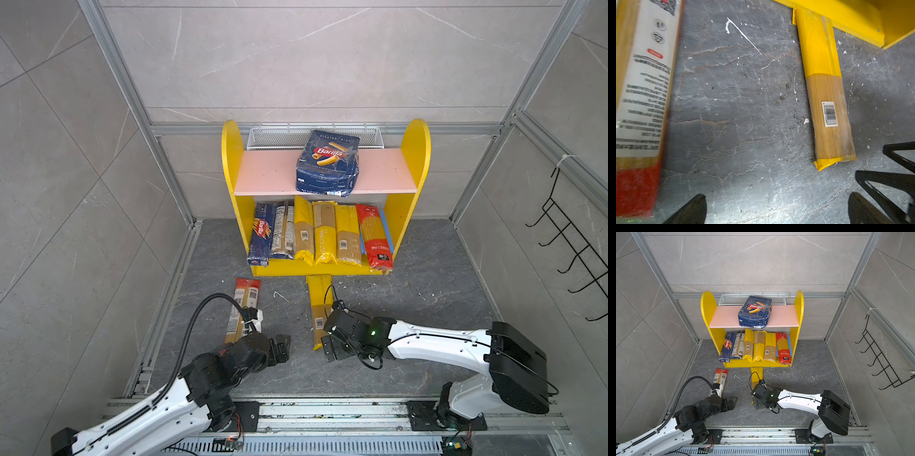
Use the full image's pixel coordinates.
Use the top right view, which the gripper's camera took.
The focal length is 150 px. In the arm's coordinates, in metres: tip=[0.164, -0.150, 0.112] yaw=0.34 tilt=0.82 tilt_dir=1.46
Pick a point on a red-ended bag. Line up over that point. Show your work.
Red-ended bag: pixel (626, 99)
Going straight down, the gripper lands at: (741, 183)
Error right in the image ≈ -0.114 m
Error up in the image ≈ 0.076 m
Image right, in the arm's axes = (cos(yaw), sin(yaw)) = (cos(0.34), sin(0.34)) = (0.943, 0.333)
Image up, in the arm's axes = (-sin(yaw), cos(yaw)) = (-0.333, 0.943)
Move = error right · image right + error up · image up = -0.114 · (0.943, 0.333) + 0.076 · (-0.333, 0.943) = (-0.133, 0.034) m
New position = tip + move = (0.164, -0.150) + (-0.133, 0.034) = (0.031, -0.116) m
Distance to move = √((-0.133)² + 0.034²) = 0.137 m
Lined up already (within 0.02 m)? 0.137 ≥ 0.02, so no
